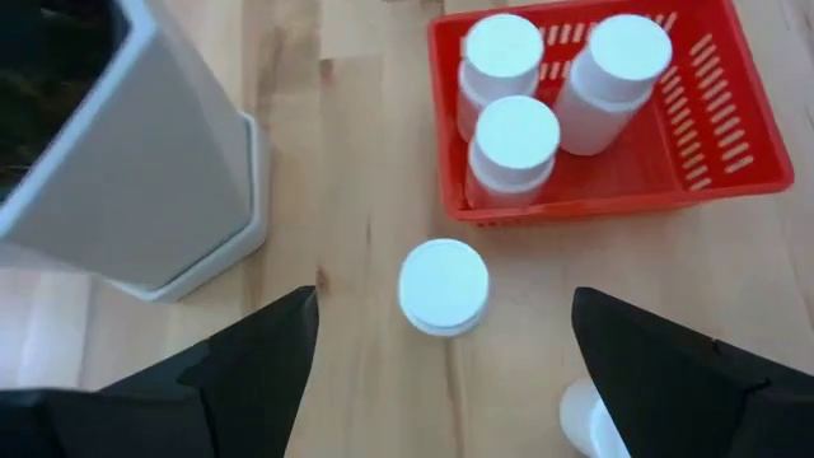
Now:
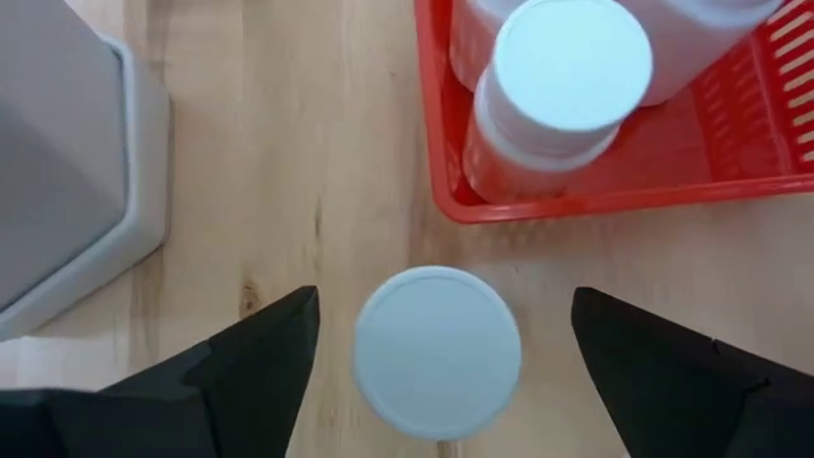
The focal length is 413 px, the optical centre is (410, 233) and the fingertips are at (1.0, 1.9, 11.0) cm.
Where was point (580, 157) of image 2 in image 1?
[528, 183]
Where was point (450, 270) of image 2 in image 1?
[451, 240]
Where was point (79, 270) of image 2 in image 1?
[217, 257]
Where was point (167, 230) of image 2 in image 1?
[268, 236]
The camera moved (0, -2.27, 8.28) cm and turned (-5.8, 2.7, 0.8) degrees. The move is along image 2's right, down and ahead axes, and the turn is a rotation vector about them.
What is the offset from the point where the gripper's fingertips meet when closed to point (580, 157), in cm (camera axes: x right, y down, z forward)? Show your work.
Match in image 1: (528, 183)
Lens distortion: small
With the camera's turn undone = (528, 183) rotated by (5.8, -2.7, -0.8) degrees = (508, 139)
Parallax in x = 508 - 580 = -72 px
Pixels from centre = 508 - 410 = 98 px
Depth = (focal length * move right - pixels from centre * move ahead) / parallax = (413 * 0 - 98 * 8.28) / (-72) = (0 - 811.44) / (-72) = -811.44 / (-72) = 11.3 cm
Right of the camera = (x - centre x) * depth / focal length = (580 - 410) * 11.3 / 413 = 4.7 cm
Down from the camera = (y - centre y) * depth / focal length = (157 - 233) * 11.3 / 413 = -2.1 cm
Offset = (right, down, depth) - fingertips = (4.7, -2.1, 11.3) - (1.0, 1.9, 11.0) = (3.7, -4.0, 0.3) cm
Between the fingers? no
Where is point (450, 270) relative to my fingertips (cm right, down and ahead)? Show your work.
Match in image 1: (451, 240)
Lens distortion: small
With the camera's turn undone = (451, 240) rotated by (5.8, -2.7, -0.8) degrees = (431, 198)
Parallax in y = 198 - 270 = -72 px
Pixels from centre = 198 - 233 = -35 px
Depth = (focal length * move down - pixels from centre * move ahead) / parallax = (413 * (-2.27) - (-35) * 8.28) / (-72) = (-937.51 - (-289.8)) / (-72) = -647.71 / (-72) = 9.0 cm
Right of the camera = (x - centre x) * depth / focal length = (450 - 410) * 9.0 / 413 = 0.9 cm
Down from the camera = (y - centre y) * depth / focal length = (270 - 233) * 9.0 / 413 = 0.8 cm
Offset = (right, down, depth) - fingertips = (0.9, 0.8, 9.0) - (1.0, 1.9, 11.0) = (-0.1, -1.1, -2.0) cm
Between the fingers? maybe
